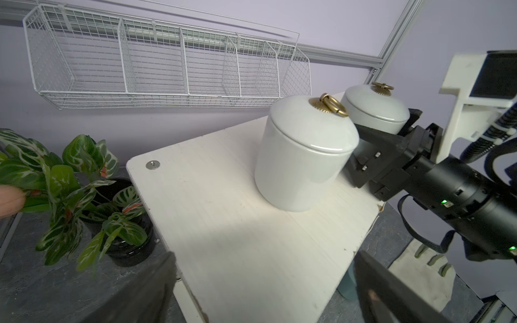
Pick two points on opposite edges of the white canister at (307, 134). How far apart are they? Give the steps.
True size ≈ 9.8 cm
Edge pixels: (266, 199), (332, 97)
Apparent size = √((332 - 266)² + (199 - 97)²) = 121 px
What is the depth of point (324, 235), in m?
0.164
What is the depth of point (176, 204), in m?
0.156
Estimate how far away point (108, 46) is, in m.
0.399
